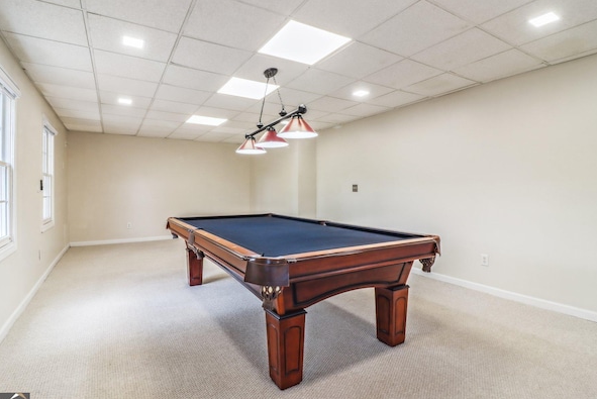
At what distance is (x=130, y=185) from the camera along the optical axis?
21.5ft

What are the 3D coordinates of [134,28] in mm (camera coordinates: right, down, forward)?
(-1197, -1247, 2177)

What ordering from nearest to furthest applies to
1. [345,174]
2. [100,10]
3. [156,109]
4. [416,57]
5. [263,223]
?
[100,10] → [416,57] → [263,223] → [156,109] → [345,174]

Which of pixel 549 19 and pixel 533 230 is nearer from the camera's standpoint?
pixel 549 19

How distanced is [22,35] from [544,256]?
4950mm

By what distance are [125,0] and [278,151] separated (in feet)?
15.9

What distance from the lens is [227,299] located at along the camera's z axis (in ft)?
10.5

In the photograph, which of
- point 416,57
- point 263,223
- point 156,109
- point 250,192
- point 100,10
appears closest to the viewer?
point 100,10

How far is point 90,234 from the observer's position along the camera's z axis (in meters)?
6.15

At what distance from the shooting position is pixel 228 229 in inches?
115

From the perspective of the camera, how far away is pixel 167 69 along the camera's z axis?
2.92 metres

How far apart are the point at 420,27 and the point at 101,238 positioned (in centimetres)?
677

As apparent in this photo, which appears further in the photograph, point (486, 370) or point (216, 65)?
point (216, 65)

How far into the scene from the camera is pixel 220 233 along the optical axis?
2.62 metres

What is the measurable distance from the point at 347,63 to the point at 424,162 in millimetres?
1933

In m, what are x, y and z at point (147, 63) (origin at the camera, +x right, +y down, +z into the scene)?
(-1.40, -1.27, 2.77)

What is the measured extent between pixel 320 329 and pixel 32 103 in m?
3.85

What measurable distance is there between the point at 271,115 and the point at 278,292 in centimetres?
371

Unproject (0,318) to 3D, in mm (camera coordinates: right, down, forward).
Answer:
(-2266, 906, 2239)

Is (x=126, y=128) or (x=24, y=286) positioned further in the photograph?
(x=126, y=128)

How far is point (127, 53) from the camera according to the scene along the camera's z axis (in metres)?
2.56

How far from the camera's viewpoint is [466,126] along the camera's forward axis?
366 cm

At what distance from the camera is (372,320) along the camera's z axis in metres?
2.72
